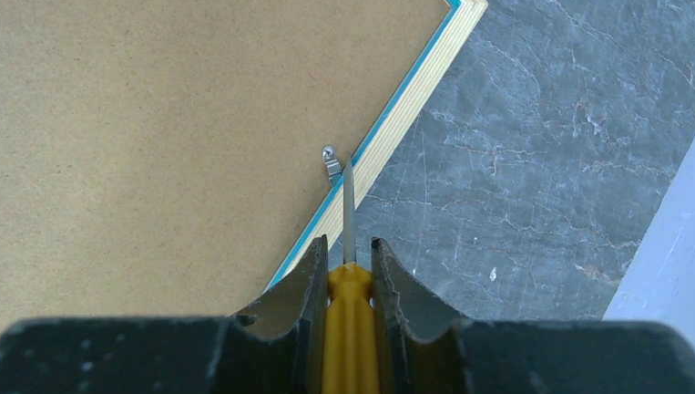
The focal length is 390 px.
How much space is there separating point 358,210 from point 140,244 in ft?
0.384

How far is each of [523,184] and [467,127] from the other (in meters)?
0.069

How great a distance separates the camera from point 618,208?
341mm

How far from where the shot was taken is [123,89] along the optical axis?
17.3 centimetres

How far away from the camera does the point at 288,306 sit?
83mm

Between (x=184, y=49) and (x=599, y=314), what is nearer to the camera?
(x=184, y=49)

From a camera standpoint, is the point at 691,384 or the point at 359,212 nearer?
the point at 691,384

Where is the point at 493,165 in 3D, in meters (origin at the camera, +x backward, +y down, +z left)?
(-0.277, -0.022, -0.103)

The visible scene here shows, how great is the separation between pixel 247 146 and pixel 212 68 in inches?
1.53

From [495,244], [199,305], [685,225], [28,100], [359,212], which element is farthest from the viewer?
[685,225]

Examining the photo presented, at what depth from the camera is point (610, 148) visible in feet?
1.070

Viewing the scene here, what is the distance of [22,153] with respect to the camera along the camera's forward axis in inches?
6.37

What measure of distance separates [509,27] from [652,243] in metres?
0.265

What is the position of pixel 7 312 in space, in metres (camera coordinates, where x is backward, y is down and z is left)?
(-0.167, 0.049, 0.143)

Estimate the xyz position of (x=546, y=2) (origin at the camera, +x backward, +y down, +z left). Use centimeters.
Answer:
(-27.7, -13.8, -14.2)

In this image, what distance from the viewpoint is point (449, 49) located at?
8.92 inches

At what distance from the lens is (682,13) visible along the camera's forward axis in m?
0.341

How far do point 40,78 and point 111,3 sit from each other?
0.042 metres

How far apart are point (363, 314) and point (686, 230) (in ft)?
1.520

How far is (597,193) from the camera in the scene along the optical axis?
327 mm

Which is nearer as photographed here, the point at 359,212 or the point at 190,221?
the point at 190,221

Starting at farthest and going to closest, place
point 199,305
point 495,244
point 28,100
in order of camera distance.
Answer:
point 495,244 → point 199,305 → point 28,100

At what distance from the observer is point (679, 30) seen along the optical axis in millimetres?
342
